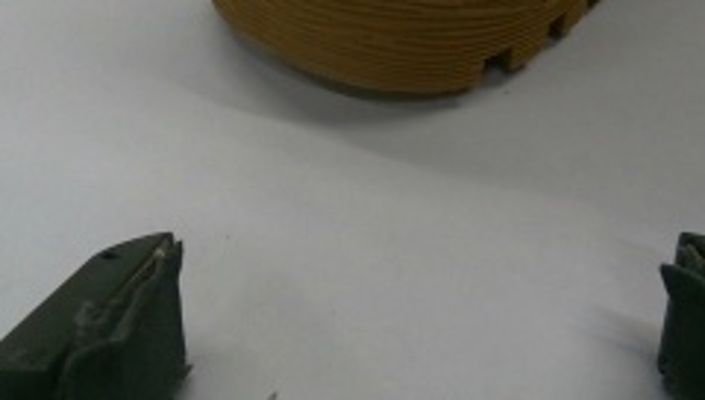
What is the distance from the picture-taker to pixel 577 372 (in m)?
0.10

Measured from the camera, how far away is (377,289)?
4.42 inches

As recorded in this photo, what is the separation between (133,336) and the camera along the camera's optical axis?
0.07 metres

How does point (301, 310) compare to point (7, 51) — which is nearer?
point (301, 310)

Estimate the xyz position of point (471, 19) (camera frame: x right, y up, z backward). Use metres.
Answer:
(0.023, 0.034, -0.123)

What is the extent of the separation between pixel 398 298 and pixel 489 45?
0.181ft

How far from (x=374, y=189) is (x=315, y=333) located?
0.03 meters

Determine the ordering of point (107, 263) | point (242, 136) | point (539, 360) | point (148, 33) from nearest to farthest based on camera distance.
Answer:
point (107, 263) < point (539, 360) < point (242, 136) < point (148, 33)

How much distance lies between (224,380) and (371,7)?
2.80 inches

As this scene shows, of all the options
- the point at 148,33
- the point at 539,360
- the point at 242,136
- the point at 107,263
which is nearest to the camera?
the point at 107,263

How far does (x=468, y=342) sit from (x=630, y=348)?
0.03 metres

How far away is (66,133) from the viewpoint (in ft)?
0.45

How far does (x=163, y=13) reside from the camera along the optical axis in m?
0.16

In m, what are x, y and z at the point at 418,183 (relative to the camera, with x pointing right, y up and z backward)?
(0.013, 0.003, -0.127)

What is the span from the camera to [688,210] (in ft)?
0.40

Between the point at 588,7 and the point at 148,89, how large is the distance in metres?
0.11

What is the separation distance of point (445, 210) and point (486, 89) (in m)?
0.04

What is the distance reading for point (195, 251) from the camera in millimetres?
118

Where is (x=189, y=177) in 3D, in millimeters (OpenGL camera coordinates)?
(-33, 4, -129)

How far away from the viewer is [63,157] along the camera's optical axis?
0.437ft

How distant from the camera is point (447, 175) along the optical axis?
12.9cm

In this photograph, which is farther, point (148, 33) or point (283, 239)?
point (148, 33)
